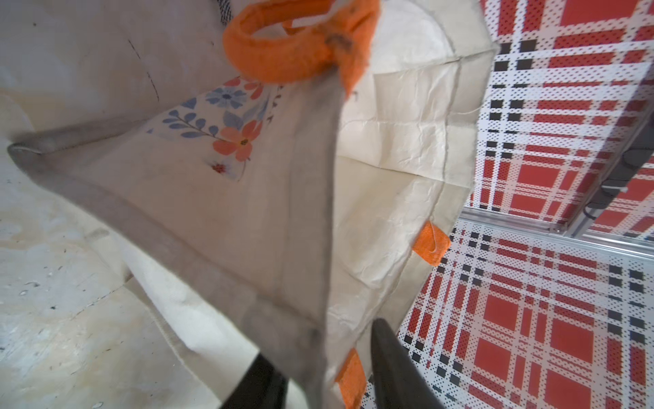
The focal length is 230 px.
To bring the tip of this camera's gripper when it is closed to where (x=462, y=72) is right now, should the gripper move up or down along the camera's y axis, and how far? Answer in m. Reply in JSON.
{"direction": "up", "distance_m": 0.159}

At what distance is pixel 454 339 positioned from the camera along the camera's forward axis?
0.649 meters

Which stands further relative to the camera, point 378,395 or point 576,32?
point 576,32

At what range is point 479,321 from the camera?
64.7 cm

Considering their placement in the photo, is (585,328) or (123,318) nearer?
(123,318)

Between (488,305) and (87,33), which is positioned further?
(488,305)

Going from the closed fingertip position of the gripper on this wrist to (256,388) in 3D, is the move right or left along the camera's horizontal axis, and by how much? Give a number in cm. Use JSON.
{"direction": "left", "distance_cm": 2.0}

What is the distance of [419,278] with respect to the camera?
0.834 ft

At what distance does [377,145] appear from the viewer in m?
0.310

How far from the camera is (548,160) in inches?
20.39

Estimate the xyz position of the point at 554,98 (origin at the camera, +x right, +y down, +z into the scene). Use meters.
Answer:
(0.411, -0.178, 0.421)

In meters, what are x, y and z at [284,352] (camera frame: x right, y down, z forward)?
(-0.013, 0.039, 0.064)

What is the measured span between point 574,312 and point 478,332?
228 millimetres

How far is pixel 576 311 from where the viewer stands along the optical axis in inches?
22.69

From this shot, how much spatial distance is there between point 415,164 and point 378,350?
24.4 centimetres

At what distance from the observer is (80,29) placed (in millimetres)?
174

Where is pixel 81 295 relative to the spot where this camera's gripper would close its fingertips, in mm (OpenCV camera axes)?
(-219, 26, 106)

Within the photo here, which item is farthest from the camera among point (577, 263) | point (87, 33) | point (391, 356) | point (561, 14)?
point (577, 263)

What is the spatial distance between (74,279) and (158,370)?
13.4cm

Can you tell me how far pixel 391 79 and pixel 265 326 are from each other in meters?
0.255

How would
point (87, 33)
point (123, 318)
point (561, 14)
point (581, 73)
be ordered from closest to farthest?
point (87, 33) < point (123, 318) < point (561, 14) < point (581, 73)

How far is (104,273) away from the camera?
0.690 feet

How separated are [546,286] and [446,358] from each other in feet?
1.079

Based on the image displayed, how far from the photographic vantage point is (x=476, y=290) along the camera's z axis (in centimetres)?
68.8

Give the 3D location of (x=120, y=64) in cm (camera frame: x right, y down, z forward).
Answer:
(-17.9, -10.9, 19.5)

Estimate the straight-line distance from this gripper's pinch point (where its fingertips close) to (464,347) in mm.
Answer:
725

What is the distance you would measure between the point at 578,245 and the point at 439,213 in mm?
678
